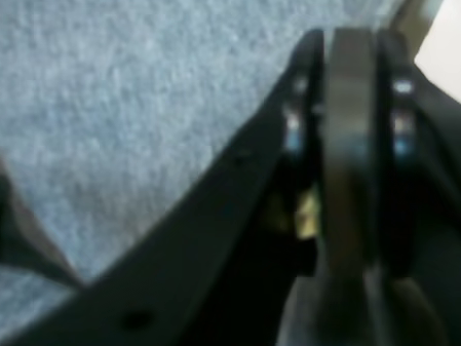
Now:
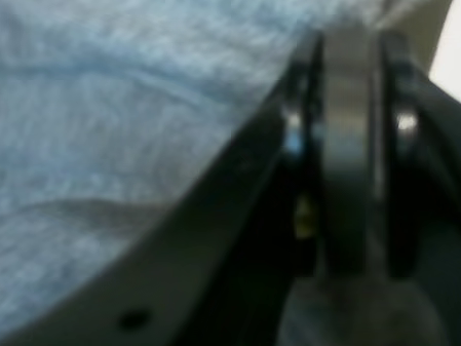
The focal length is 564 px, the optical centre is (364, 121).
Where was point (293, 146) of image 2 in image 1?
on the gripper
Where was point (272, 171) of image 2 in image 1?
on the gripper
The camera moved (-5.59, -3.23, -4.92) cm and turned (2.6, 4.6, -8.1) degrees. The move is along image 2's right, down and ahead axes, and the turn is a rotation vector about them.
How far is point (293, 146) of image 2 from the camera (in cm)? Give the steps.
Match in image 1: it moves with the camera, so can't triangulate
Depth by eye ≈ 9.2 cm
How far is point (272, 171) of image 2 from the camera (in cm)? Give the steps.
Match in image 1: it moves with the camera, so can't triangulate
Depth by eye ≈ 8.4 cm
